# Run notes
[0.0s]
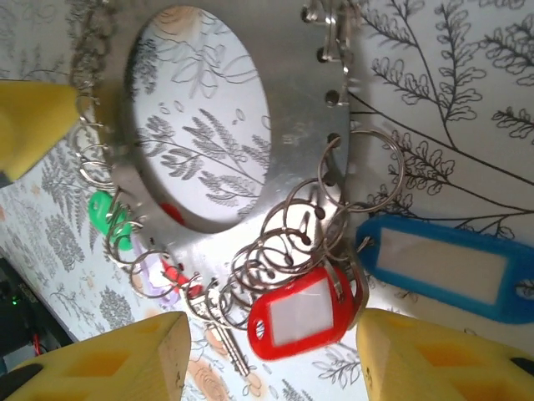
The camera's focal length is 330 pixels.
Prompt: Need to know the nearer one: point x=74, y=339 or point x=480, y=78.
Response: point x=480, y=78

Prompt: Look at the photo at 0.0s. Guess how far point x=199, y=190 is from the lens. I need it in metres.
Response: 0.143 meters

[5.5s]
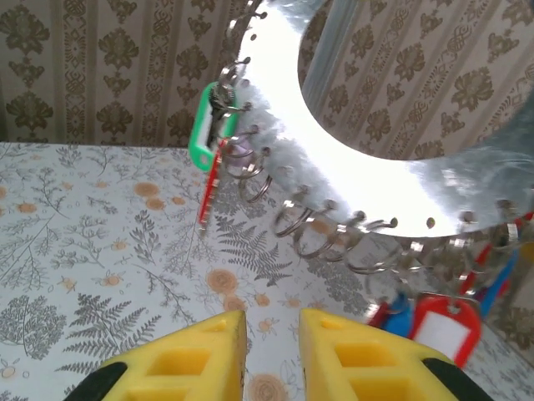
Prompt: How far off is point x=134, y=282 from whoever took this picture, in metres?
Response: 0.382 meters

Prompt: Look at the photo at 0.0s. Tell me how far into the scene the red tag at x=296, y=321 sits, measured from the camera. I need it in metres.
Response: 0.105 meters

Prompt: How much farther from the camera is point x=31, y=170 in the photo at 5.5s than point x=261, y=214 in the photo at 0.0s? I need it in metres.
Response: 0.363 meters

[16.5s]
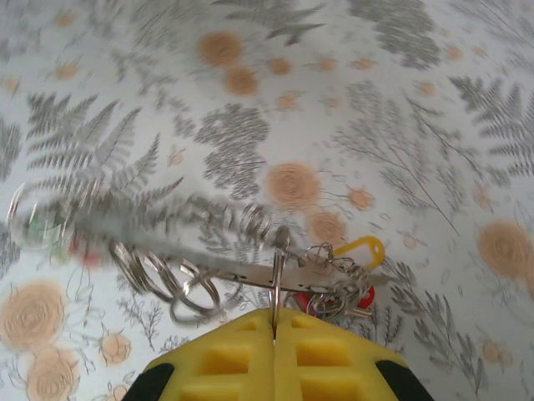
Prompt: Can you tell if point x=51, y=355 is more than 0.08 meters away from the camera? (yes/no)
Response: yes

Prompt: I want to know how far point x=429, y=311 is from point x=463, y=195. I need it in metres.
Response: 0.100 meters

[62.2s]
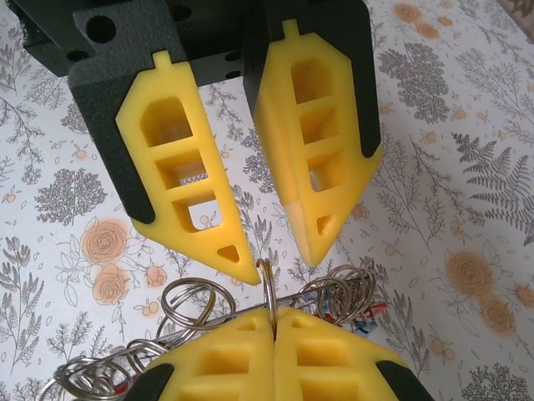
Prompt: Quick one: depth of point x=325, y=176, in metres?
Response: 0.104 meters

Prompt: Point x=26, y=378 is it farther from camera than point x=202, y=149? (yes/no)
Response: yes

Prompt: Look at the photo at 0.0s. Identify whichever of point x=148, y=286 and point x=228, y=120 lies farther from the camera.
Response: point x=148, y=286

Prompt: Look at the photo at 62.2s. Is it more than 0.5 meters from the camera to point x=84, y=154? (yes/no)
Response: no

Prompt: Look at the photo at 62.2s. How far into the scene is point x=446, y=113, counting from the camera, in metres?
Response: 0.388 meters

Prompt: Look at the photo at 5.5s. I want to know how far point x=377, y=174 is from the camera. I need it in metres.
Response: 0.115 meters

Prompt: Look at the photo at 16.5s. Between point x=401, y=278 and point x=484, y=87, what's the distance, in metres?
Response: 0.209 meters

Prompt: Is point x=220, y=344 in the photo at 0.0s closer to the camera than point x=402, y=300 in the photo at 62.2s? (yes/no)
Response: yes

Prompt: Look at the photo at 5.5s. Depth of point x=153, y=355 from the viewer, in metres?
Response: 0.066 meters

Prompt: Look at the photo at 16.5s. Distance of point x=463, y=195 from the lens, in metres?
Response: 0.264 meters

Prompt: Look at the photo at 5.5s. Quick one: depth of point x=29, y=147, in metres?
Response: 0.530 meters

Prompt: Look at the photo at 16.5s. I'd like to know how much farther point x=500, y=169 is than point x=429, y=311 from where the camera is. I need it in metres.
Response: 0.047 meters

